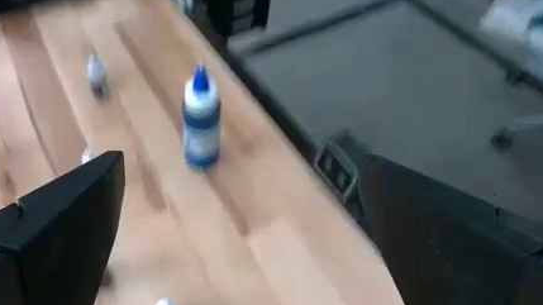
What's the remaining forward stroke to the small bottle at 96,74? -> 32.5 cm
How much do the fingers need to go left or right to get in line with the small bottle at 96,74? -> 13.6 cm left
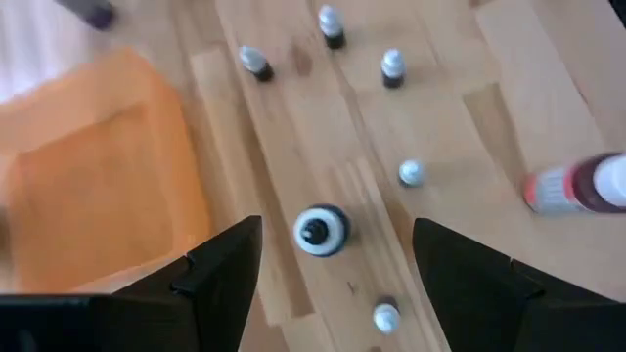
What's the remaining forward stroke to the white cap at 609,176? -> 5.9 cm
How much do the fingers need to go left or right to get in line with the white cap at 609,176? -> 14.4 cm right
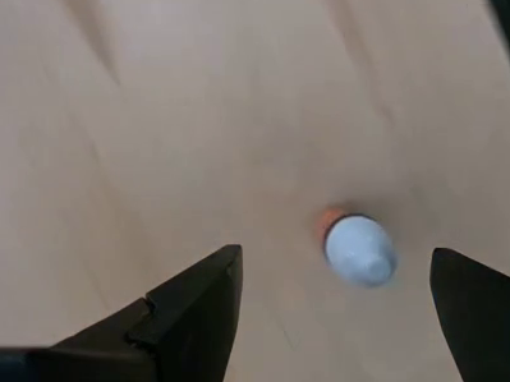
How much do the fingers need to go left or right to get in line with the small bottle? -> 0.3 cm right
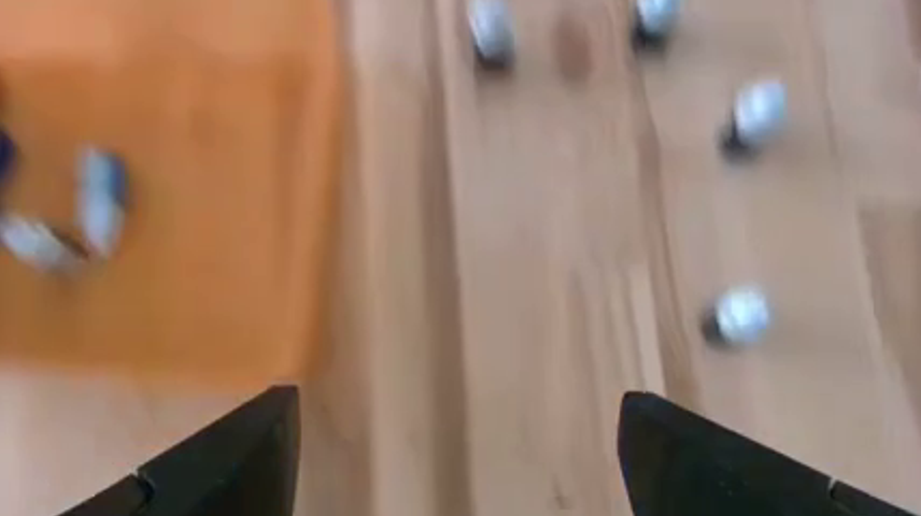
How much do the fingers need to go left or right to get in line with the orange tray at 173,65? -> 13.6 cm left
